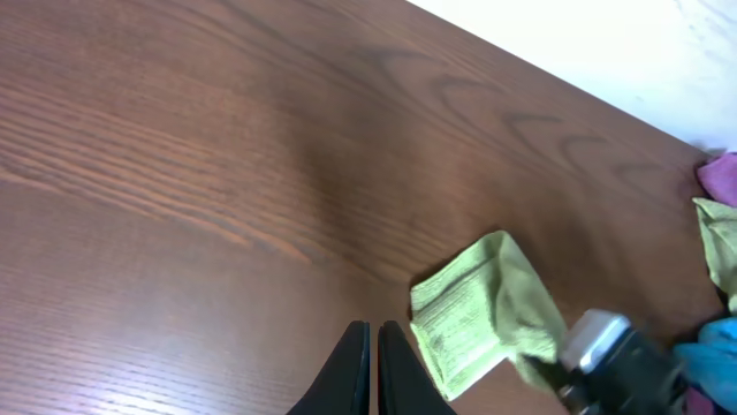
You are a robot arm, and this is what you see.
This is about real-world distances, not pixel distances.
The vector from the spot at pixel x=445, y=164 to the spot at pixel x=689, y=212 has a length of 44.1 cm.
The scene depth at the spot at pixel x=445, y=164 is 45.0 cm.
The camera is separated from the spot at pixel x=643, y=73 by 52.1 cm.
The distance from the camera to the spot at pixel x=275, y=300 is 35.6 cm.
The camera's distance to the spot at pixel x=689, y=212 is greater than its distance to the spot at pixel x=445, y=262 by 16.2 cm.
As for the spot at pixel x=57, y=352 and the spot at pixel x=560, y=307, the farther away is the spot at pixel x=560, y=307.
